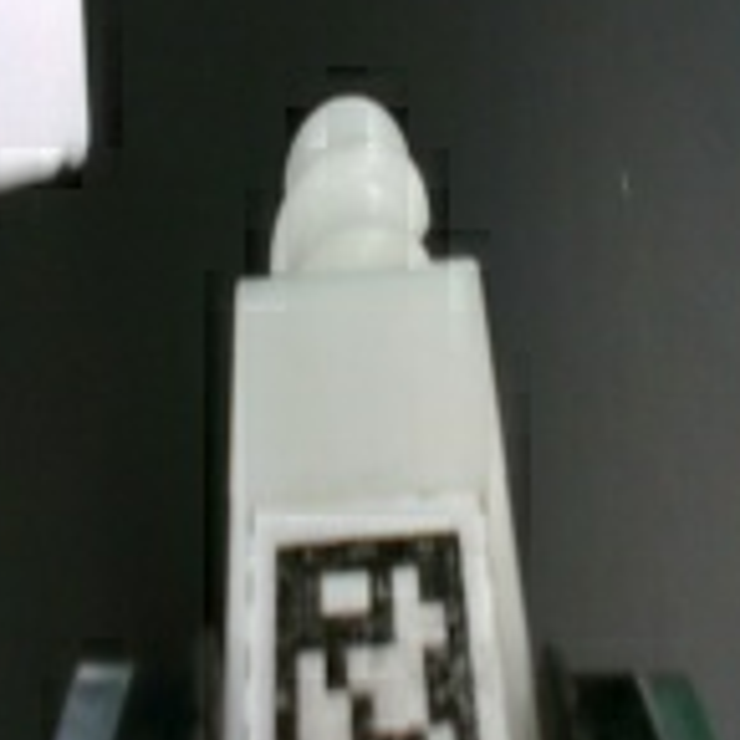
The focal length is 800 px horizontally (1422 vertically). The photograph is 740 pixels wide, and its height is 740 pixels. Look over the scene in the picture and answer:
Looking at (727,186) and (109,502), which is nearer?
(109,502)

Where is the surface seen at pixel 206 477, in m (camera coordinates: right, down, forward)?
(-0.036, 0.013, 0.175)

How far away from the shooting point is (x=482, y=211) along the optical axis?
19.2 centimetres

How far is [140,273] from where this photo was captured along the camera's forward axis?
184 millimetres

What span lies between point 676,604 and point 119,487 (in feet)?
0.392

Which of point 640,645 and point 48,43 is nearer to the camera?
point 640,645

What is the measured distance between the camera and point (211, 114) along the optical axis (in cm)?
19.4

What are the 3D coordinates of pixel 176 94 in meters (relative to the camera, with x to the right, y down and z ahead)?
(-0.048, -0.038, 0.195)

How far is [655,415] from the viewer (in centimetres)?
18.4

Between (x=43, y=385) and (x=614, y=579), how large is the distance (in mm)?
127

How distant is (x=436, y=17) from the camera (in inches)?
8.02

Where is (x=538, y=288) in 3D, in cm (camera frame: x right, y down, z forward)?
(3.9, -1.1, 18.9)

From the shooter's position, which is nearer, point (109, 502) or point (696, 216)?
point (109, 502)

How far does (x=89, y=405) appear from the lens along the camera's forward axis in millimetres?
177

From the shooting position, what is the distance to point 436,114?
0.198m

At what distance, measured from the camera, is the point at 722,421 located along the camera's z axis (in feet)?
0.605

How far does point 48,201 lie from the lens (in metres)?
0.187

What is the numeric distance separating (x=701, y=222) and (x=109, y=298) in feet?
0.457

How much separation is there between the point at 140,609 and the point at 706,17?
160 mm

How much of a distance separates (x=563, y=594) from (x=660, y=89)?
3.08 inches

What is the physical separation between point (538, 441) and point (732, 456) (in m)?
0.042
